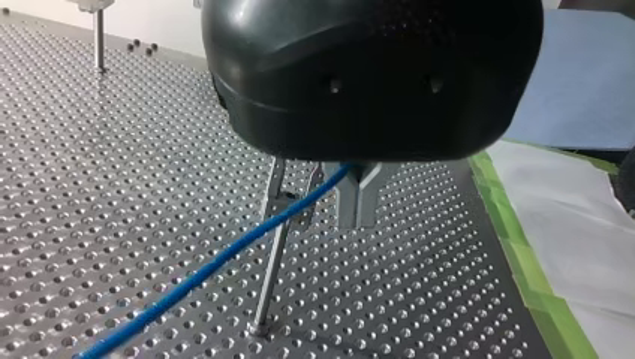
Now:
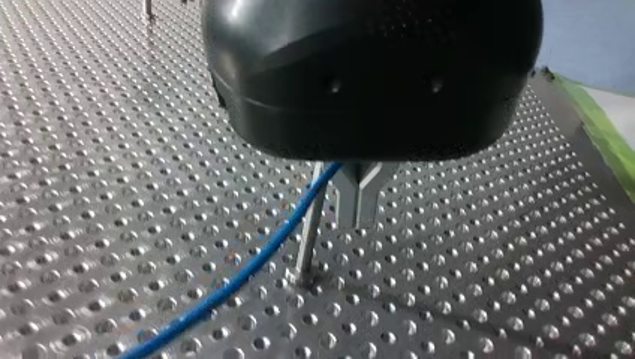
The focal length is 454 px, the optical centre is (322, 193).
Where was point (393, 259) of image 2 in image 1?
[325, 307]
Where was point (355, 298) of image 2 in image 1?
[298, 342]
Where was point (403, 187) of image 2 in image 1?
[332, 243]
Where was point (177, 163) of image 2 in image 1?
[150, 231]
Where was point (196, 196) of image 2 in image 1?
[170, 262]
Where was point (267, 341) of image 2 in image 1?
out of view
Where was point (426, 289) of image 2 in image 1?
[349, 330]
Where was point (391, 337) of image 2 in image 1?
out of view
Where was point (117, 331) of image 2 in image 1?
out of view
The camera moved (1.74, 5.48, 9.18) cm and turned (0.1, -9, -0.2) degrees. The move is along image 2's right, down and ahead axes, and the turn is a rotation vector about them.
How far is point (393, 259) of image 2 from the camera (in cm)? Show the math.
Same point in image 1: (325, 307)
Lens distortion: small
Corrected for the turn = (325, 307) rotated by (-0.1, 9, 0.2) degrees = (397, 310)
Shift in y = 310 - 259 = 51 px
Pixels from centre = 310 - 193 = 117 px
Depth = (focal length * move down - pixels from centre * move ahead) / shift = (454 * 5.48 - 117 * 9.18) / 51 = (2487.92 - 1074.06) / 51 = 1413.86 / 51 = 27.7 cm
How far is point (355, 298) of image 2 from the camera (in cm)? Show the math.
Same point in image 1: (298, 342)
Lens distortion: small
Corrected for the turn = (298, 342) rotated by (-0.1, 9, 0.2) degrees = (369, 344)
Shift in y = 344 - 298 = 46 px
Pixels from centre = 344 - 193 = 151 px
Depth = (focal length * move down - pixels from centre * move ahead) / shift = (454 * 5.48 - 151 * 9.18) / 46 = (2487.92 - 1386.18) / 46 = 1101.74 / 46 = 24.0 cm
